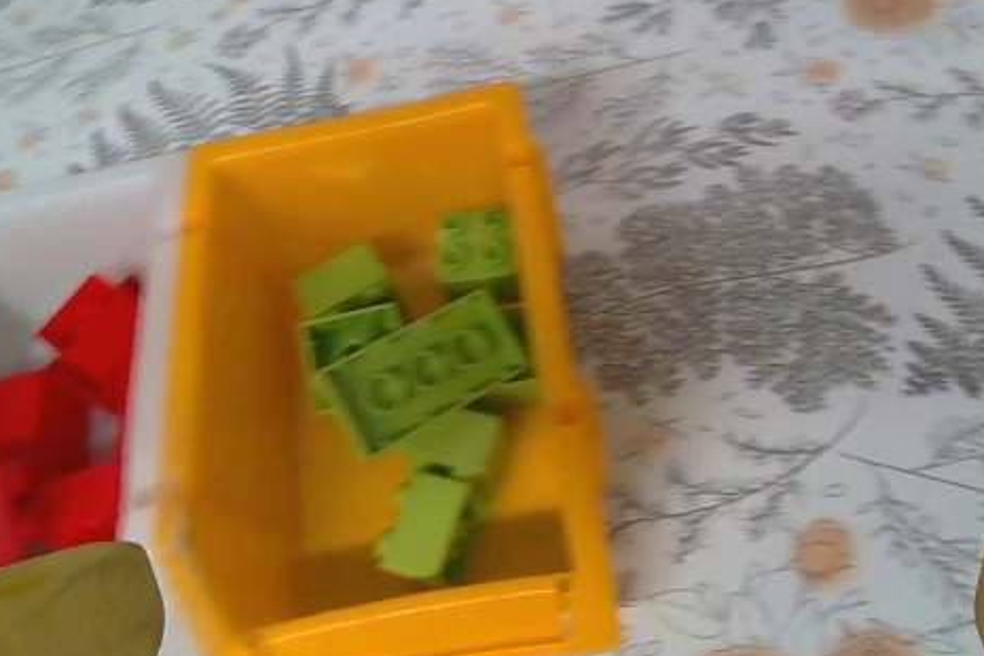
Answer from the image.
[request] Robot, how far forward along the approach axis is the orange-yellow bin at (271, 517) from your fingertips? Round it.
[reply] 14 cm
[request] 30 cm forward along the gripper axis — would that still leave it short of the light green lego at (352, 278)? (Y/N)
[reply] N
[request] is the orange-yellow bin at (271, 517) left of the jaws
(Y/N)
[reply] Y
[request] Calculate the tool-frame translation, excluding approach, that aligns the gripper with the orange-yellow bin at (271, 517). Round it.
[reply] left: 10 cm, down: 12 cm
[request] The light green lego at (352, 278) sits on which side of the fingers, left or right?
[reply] left
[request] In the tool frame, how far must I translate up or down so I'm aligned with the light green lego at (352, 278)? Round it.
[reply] down: 6 cm
